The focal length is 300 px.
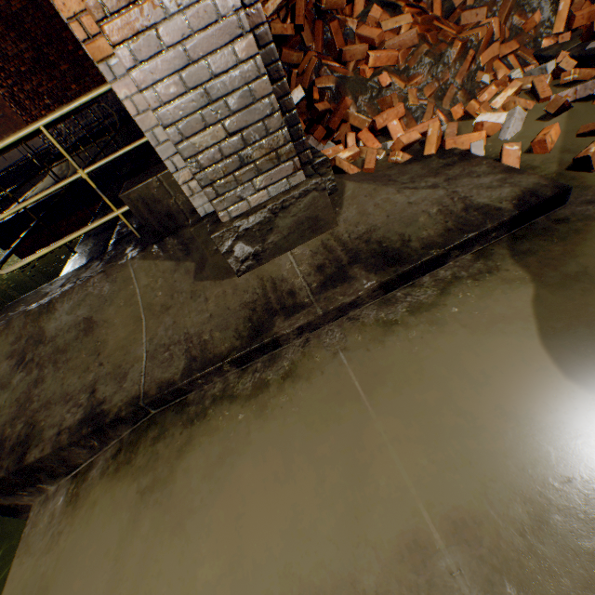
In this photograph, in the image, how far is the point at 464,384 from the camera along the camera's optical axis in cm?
137

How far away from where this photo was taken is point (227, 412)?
1.74 meters

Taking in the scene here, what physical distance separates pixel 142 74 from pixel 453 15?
373 centimetres

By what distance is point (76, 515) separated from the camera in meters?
1.82

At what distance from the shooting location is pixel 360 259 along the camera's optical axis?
1.99 metres

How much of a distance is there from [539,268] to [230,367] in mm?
1868

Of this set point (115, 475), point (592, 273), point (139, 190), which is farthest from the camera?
point (139, 190)

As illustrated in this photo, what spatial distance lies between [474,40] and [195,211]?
329 centimetres

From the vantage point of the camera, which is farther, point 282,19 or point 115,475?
point 282,19

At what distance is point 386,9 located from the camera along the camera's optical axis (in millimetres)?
3193

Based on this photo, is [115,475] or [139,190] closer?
[115,475]

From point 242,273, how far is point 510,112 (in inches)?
107

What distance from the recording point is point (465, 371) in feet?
4.60

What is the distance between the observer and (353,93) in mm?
3102

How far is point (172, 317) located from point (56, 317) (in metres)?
1.14

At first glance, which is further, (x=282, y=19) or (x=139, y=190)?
(x=282, y=19)

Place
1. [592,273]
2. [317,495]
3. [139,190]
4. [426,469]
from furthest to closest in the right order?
[139,190] > [592,273] > [317,495] > [426,469]

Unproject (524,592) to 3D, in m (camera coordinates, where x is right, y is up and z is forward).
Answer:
(0.70, -0.90, 0.91)

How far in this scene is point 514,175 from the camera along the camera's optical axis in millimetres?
2006

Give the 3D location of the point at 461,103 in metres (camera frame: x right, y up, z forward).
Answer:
(1.80, 2.13, 3.27)

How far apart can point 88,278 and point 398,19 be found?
4063mm

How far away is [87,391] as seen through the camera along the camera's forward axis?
82.7 inches

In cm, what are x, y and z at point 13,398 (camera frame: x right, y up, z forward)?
(-221, -78, 231)
